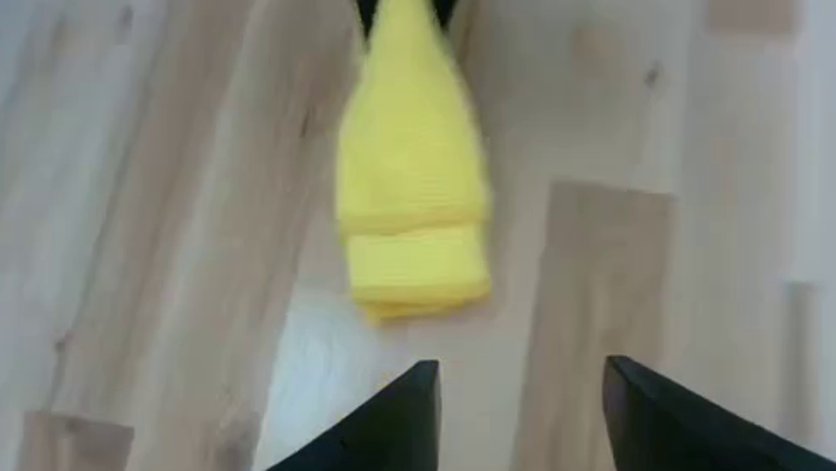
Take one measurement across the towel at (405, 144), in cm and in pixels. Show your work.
True span ≈ 4.6 cm
Edges: (337, 154), (478, 135)
Span in the image = √((478 - 337)² + (154 - 135)²) = 142 px
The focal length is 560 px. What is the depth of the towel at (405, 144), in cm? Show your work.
Distance from the camera = focal length · true span / span in the image = 560 · 4.6 / 142 = 18.1 cm
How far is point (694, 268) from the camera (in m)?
0.20
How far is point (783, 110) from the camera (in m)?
0.21
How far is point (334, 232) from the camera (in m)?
0.20
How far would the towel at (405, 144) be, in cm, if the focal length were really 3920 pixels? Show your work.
Distance from the camera = focal length · true span / span in the image = 3920 · 4.6 / 142 = 127.0 cm
